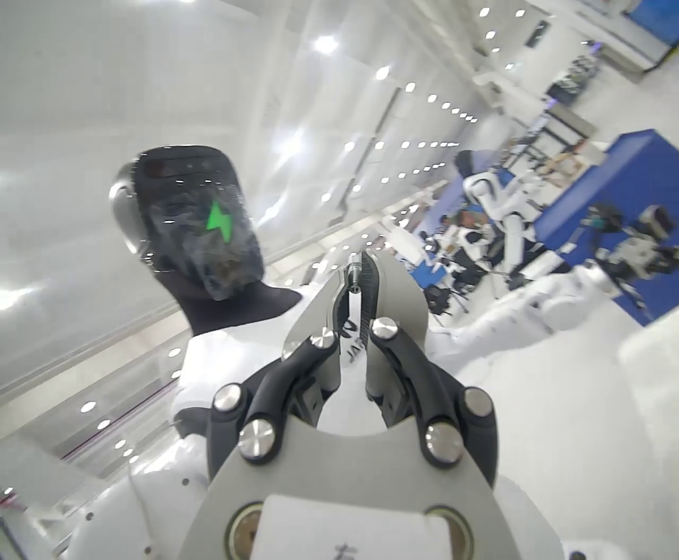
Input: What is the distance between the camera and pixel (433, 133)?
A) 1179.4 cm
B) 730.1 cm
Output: B
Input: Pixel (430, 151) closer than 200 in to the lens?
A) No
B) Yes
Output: A
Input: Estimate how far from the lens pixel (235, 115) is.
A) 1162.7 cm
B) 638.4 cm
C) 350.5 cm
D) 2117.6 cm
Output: C
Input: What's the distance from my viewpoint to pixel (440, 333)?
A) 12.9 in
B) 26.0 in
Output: B
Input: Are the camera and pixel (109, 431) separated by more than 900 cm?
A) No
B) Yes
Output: A
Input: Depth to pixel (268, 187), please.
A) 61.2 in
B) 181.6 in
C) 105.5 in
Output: B
